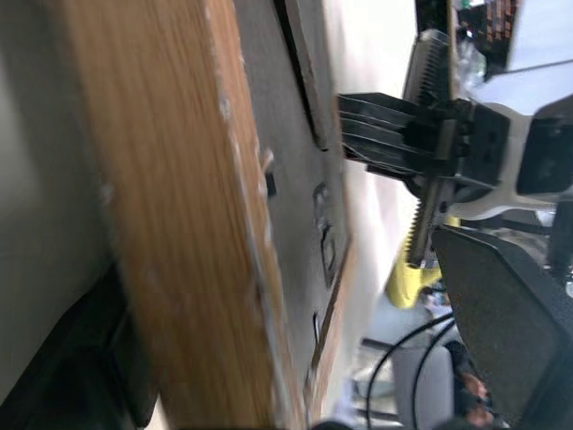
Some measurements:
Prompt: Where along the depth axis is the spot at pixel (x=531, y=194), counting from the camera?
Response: 6.5 inches

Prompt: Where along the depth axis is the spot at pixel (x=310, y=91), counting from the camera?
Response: 4.3 inches

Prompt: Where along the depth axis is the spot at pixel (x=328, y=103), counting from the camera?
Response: 4.9 inches

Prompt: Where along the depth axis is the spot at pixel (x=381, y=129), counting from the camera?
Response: 6.5 inches

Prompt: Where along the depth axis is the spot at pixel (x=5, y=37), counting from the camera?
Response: 2.7 inches

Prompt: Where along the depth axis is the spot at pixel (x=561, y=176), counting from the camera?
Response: 6.1 inches

